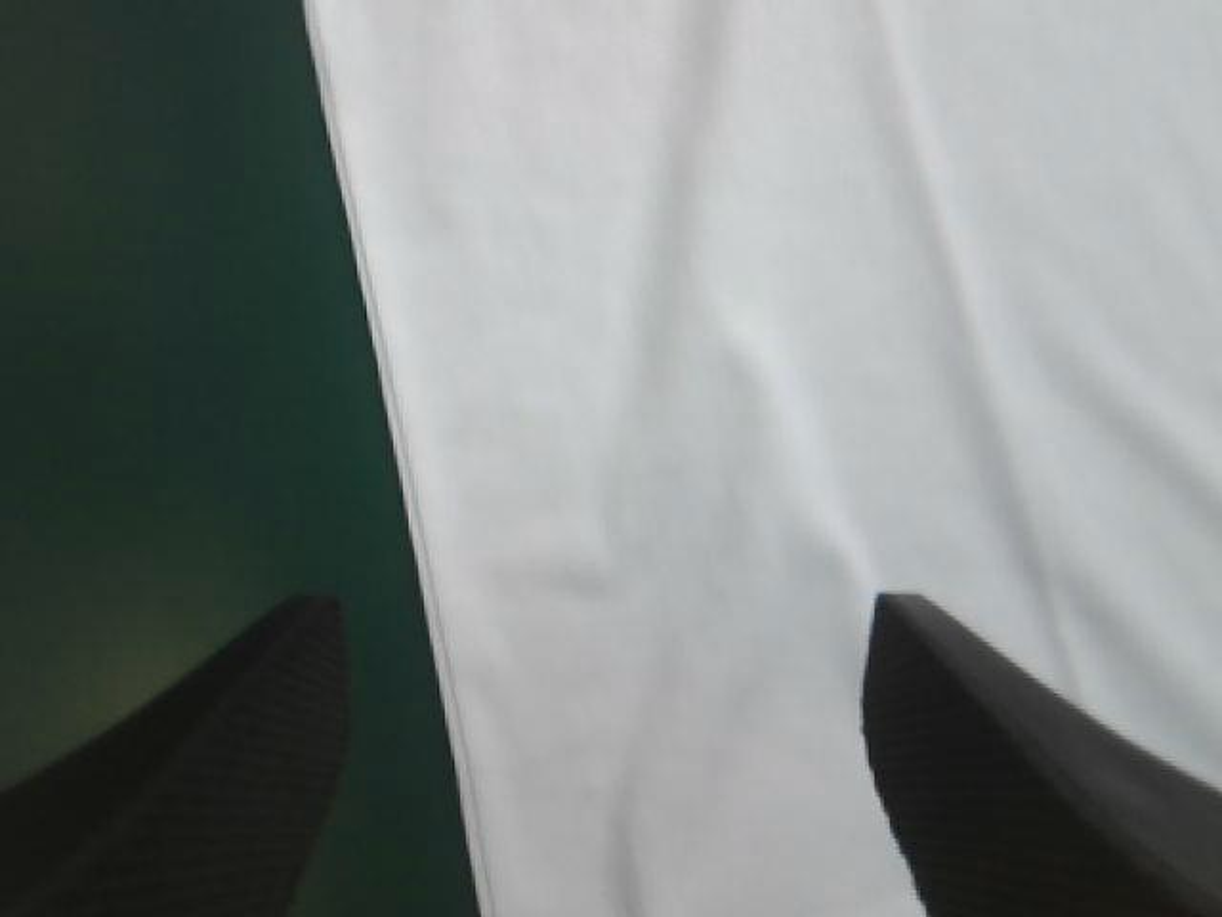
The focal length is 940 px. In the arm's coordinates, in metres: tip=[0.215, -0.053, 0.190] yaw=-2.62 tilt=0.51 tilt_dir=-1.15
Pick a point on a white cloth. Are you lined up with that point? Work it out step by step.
White cloth: at (783, 310)
Going straight down, the gripper lands at: (585, 602)
Offset right in the image ~ 0.056 m
Offset up in the image ~ 0.077 m
Image right, in the arm's axes = (cos(yaw), sin(yaw)) = (cos(-2.62), sin(-2.62)) = (-0.867, -0.498)
Image up, in the arm's axes = (-sin(yaw), cos(yaw)) = (0.498, -0.867)
Move = offset right * image right + offset up * image up = 0.056 * (-0.867, -0.498) + 0.077 * (0.498, -0.867) = (-0.010, -0.095) m
Goal = tip + move = (0.215, -0.053) + (-0.010, -0.095) = (0.205, -0.148) m
Length of the move = sqrt((-0.010)**2 + (-0.095)**2) = 0.096 m
Lined up (within 0.02 m)? 0.096 >= 0.02, so no
